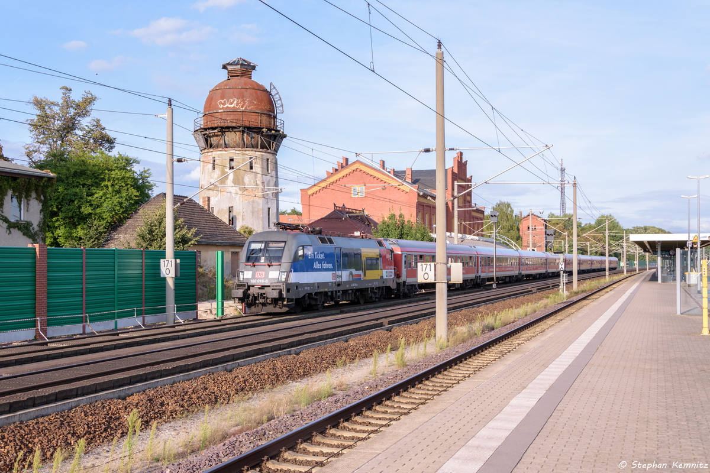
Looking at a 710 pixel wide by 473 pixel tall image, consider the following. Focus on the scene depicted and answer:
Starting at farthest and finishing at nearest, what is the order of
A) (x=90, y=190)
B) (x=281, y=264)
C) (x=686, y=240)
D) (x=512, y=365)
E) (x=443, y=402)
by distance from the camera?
(x=686, y=240), (x=90, y=190), (x=281, y=264), (x=512, y=365), (x=443, y=402)

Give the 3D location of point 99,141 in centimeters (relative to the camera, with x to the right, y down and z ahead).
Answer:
(-2301, -856, 5441)

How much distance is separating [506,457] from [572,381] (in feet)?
15.3

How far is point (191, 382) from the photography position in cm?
1097

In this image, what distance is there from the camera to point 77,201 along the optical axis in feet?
131

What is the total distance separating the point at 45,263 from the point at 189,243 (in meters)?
11.8

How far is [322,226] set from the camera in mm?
65375

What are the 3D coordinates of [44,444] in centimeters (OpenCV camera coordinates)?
(-381, 256, 740)

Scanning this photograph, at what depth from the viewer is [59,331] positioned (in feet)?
61.0

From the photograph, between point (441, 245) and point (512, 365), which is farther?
point (441, 245)

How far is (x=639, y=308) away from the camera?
89.6 feet

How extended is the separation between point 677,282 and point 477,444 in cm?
2039

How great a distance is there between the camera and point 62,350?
47.9ft

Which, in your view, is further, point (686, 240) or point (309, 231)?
point (686, 240)

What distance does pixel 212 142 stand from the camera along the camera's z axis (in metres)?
49.8

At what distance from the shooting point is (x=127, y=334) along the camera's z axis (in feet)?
61.5

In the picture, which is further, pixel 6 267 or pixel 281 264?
pixel 281 264

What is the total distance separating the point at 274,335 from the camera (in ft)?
57.7

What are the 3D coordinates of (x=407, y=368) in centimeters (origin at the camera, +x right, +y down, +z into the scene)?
(107, 269, 1229)

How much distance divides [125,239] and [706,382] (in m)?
32.7

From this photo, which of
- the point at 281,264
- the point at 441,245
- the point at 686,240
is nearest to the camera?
the point at 441,245

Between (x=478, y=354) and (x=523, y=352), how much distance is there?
3.62ft

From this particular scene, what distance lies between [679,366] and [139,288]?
17.4m
